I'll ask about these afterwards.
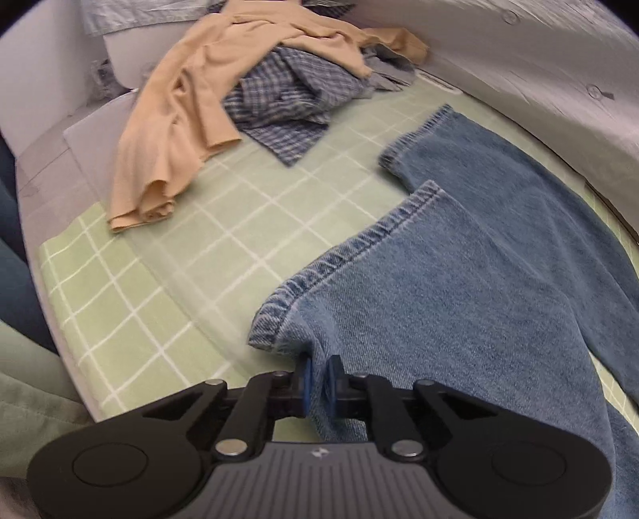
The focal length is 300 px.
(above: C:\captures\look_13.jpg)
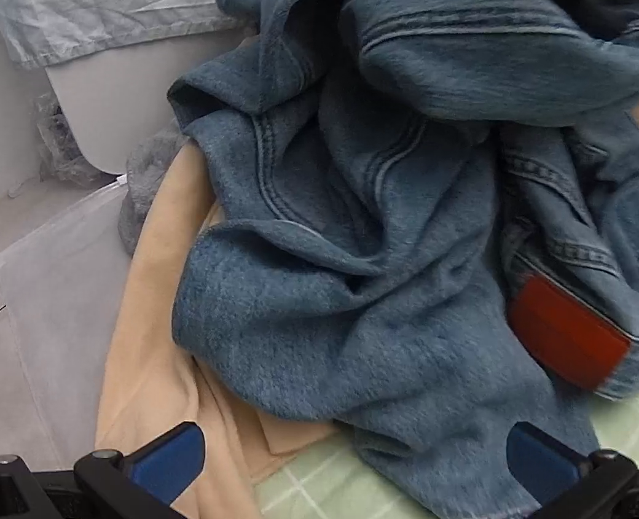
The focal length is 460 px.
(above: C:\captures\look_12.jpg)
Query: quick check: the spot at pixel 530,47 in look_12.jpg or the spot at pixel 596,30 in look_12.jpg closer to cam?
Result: spot at pixel 530,47 in look_12.jpg
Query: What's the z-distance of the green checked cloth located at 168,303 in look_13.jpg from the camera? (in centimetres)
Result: 18.7
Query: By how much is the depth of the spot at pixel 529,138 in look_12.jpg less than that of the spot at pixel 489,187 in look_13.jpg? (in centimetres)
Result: 5.9
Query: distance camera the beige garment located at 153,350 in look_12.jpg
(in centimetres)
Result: 21.2
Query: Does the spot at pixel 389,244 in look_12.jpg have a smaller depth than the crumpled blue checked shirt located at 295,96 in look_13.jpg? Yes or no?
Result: yes
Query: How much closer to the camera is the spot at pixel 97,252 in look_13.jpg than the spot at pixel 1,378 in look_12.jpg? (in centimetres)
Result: 5.7
